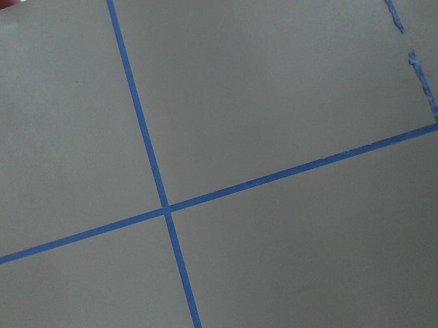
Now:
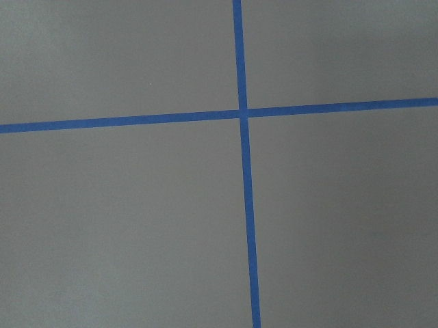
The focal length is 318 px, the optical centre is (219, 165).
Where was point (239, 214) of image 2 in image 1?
[181, 297]
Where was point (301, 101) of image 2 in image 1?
[210, 189]
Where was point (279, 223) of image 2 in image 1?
[216, 297]
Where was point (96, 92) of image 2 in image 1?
[50, 220]
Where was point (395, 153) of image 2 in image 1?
[300, 213]
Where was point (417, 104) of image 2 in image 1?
[307, 168]
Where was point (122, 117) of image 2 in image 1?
[73, 235]
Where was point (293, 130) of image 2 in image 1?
[210, 214]
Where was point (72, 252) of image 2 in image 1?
out of view
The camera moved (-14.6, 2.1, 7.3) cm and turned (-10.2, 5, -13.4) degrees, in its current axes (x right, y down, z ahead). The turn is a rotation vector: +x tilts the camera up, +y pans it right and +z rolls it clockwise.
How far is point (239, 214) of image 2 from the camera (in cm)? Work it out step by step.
Match in image 1: (181, 297)
Lens distortion: small
Corrected for the turn = (181, 297) rotated by (10.2, -5, 13.4) degrees = (133, 222)
Shift in x = 133 − 239 = -106 px
Pixels from centre = 133 − 219 = -86 px
Depth = (focal length × move right − pixels from centre × move ahead) ÷ shift = (318 × (-14.6) − (-86) × 7.3) ÷ (-106) = (-4642.8 − (-627.8)) ÷ (-106) = -4015 ÷ (-106) = 37.9 cm
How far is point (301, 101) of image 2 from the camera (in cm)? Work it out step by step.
Match in image 1: (210, 189)
Lens distortion: small
Corrected for the turn = (210, 189) rotated by (10.2, -5, 13.4) degrees = (183, 127)
Shift in x = 183 − 301 = -118 px
Pixels from centre = 183 − 219 = -36 px
Depth = (focal length × move right − pixels from centre × move ahead) ÷ shift = (318 × (-14.6) − (-36) × 7.3) ÷ (-118) = (-4642.8 − (-262.8)) ÷ (-118) = -4380 ÷ (-118) = 37.1 cm
